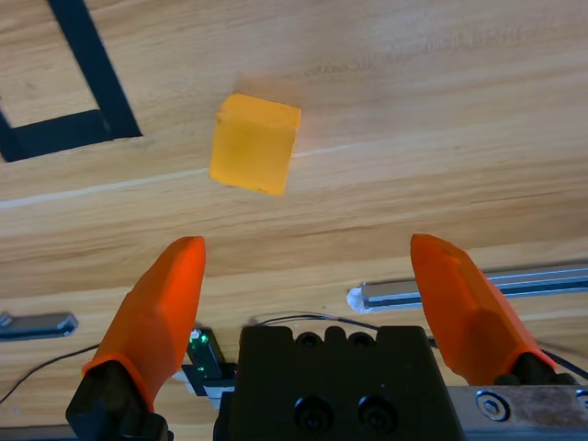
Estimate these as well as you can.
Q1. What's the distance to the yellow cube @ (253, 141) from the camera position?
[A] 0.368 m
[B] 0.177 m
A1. [B]

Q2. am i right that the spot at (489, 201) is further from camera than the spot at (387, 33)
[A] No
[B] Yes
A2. [B]

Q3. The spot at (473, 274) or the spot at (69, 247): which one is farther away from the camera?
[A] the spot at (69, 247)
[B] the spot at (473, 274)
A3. [A]

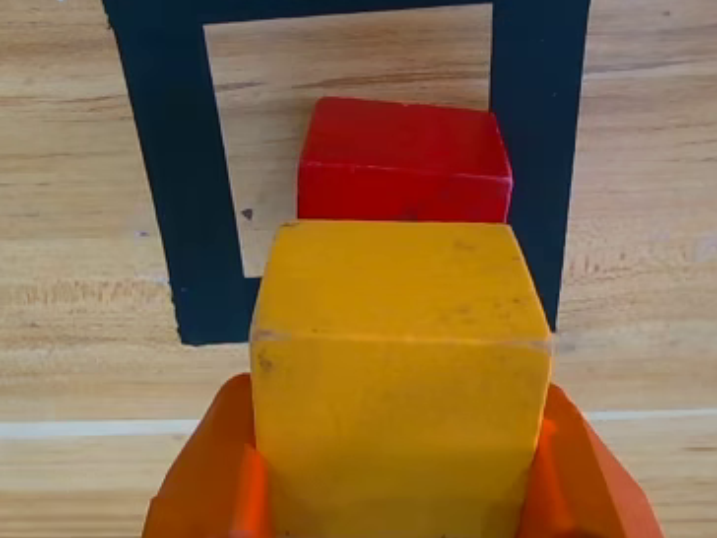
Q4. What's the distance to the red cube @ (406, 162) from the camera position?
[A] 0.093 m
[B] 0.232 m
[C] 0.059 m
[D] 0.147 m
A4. [D]

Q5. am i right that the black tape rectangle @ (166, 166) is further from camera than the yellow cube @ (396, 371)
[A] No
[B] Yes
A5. [B]

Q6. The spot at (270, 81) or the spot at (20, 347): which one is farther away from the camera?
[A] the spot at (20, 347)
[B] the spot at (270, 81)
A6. [A]

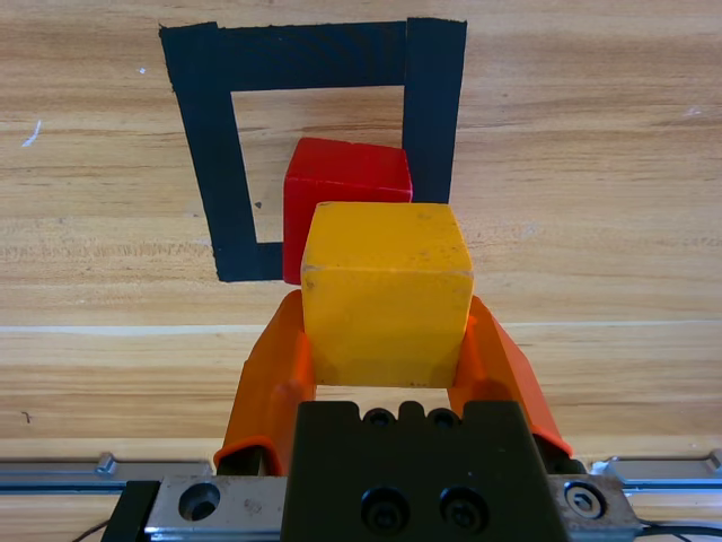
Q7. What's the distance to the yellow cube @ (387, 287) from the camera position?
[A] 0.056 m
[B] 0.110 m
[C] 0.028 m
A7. [B]

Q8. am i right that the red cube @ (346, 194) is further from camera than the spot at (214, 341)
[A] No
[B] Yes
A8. [A]

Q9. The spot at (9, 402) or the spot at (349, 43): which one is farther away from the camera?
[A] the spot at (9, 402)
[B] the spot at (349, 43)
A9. [A]

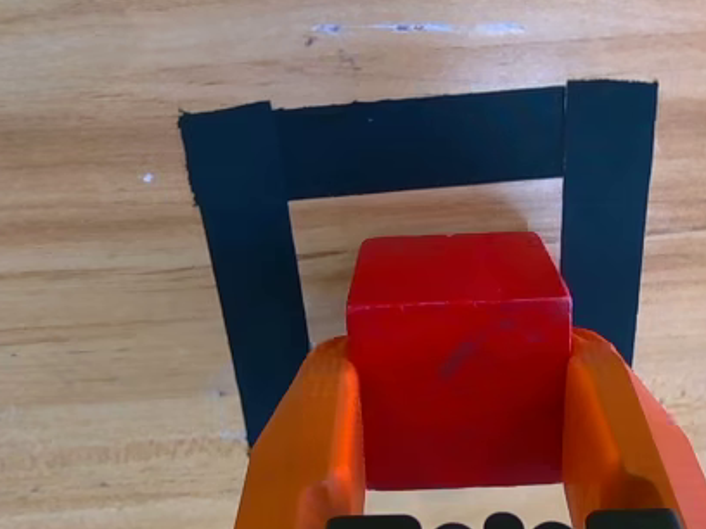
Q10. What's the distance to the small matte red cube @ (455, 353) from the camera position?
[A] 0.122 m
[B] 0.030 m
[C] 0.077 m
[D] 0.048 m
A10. [A]

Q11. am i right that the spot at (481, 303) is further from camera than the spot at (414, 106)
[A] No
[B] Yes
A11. [A]

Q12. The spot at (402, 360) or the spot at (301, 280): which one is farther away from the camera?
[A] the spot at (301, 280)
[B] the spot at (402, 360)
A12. [A]

